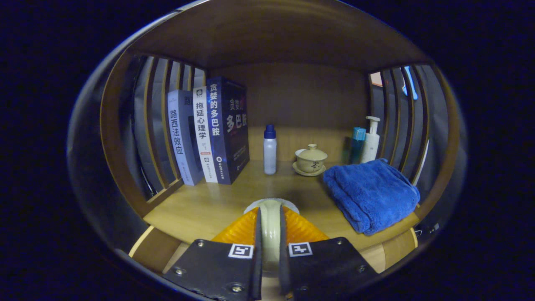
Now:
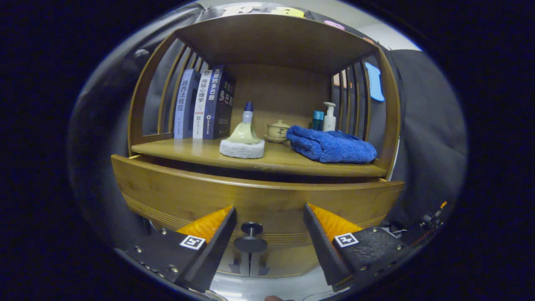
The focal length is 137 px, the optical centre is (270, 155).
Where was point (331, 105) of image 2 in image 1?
[374, 120]
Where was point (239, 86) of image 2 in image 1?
[252, 95]
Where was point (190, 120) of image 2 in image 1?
[197, 160]
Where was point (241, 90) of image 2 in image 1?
[255, 101]
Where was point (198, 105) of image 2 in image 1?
[201, 143]
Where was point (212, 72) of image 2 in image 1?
[207, 90]
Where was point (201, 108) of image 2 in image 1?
[206, 147]
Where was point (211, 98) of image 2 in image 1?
[215, 132]
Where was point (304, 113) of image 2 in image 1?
[338, 126]
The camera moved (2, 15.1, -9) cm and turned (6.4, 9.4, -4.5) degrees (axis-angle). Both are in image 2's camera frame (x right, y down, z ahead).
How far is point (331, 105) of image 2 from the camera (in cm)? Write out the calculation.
Match in image 1: (374, 120)
Lens distortion: too large to triangulate
Depth by eye ≈ 41.6 cm
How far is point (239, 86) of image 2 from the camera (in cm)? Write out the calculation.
Match in image 1: (252, 95)
Lens distortion: too large to triangulate
Depth by eye ≈ 47.6 cm
